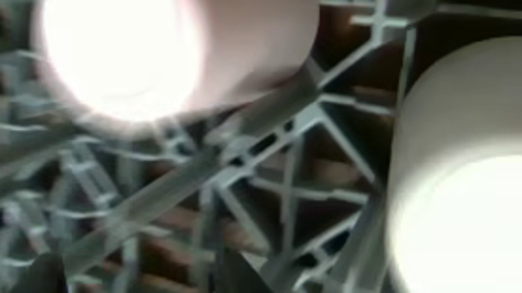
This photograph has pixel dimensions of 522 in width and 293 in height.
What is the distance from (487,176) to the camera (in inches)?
5.89

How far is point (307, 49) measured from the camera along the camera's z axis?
0.783ft

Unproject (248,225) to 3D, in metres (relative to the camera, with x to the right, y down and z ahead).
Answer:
(-0.007, 0.033, 0.272)

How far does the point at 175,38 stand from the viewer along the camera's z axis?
0.164 m

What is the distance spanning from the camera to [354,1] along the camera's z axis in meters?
0.231

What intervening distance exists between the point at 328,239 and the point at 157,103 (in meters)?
0.114

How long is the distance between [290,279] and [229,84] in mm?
107

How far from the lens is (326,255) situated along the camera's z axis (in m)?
0.263

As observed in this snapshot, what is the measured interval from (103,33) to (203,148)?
10.7cm

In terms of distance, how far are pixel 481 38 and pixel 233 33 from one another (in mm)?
93

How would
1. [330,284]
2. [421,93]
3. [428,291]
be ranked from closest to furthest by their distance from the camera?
[428,291] → [421,93] → [330,284]

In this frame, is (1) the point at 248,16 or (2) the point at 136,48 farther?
(1) the point at 248,16

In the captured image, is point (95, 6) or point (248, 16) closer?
point (95, 6)

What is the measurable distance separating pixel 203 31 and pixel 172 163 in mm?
124

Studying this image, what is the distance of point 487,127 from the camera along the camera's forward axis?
0.155 meters

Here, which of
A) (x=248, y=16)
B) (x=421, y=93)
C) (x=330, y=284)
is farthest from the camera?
(x=330, y=284)

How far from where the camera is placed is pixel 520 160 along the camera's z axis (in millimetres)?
147

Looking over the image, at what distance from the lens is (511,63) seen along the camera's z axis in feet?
0.648

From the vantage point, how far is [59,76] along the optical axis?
17.7 cm

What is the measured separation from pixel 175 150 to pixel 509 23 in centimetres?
13.7

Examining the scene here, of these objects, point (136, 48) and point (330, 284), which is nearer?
point (136, 48)

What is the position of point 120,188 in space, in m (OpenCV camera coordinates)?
(-0.068, 0.020, 0.292)

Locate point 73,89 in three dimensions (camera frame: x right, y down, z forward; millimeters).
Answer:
(-56, -17, 176)
